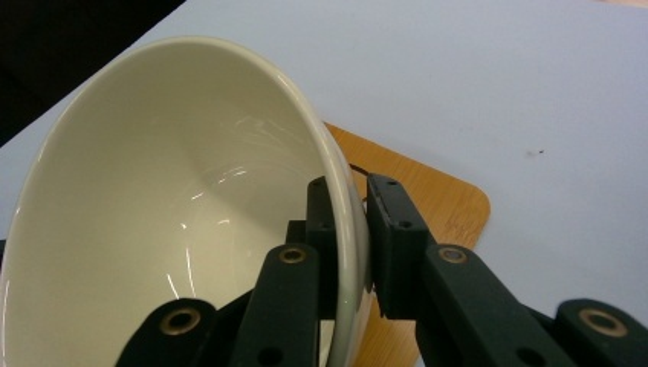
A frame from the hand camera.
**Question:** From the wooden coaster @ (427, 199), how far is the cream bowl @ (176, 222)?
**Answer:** 13 cm

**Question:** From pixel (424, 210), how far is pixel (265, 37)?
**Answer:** 20 cm

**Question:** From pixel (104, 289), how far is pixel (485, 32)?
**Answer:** 29 cm

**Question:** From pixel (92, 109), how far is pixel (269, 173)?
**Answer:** 8 cm

